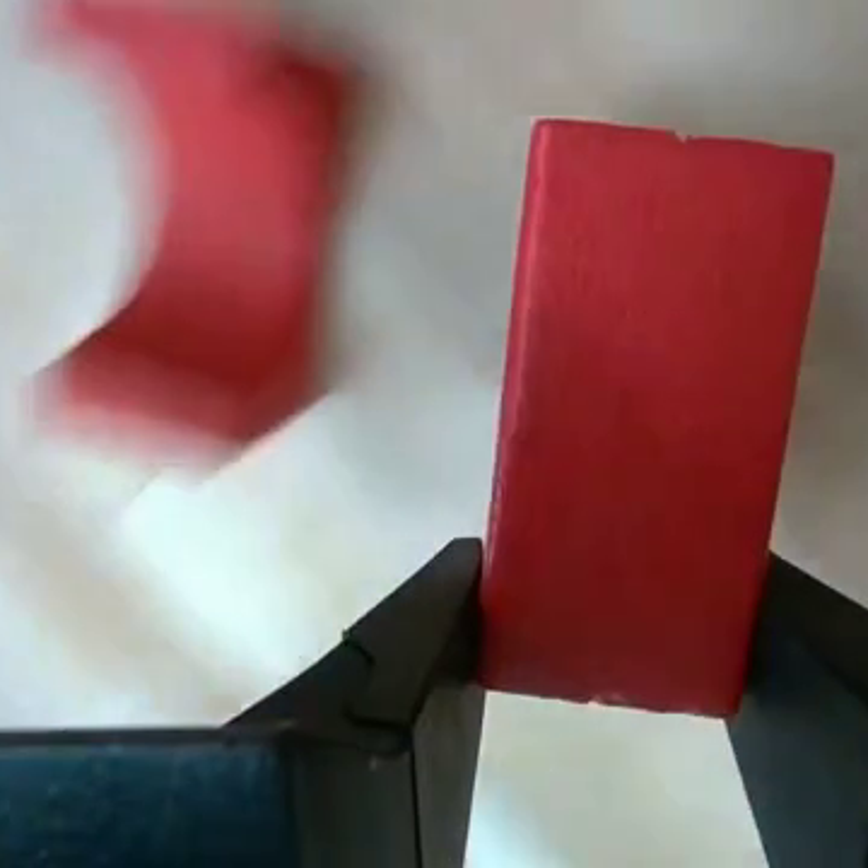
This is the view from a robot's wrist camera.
Input: Tell me the width of the smooth red block at column 669, row 218 in the real world. Give it in m.
Output: My estimate is 0.030 m.
Input: wondering how long the smooth red block at column 669, row 218 is
Give it in m.
Output: It's 0.060 m long.
Input: camera to the smooth red block at column 669, row 218 distance pls
Give it in m.
Output: About 0.077 m from the camera.
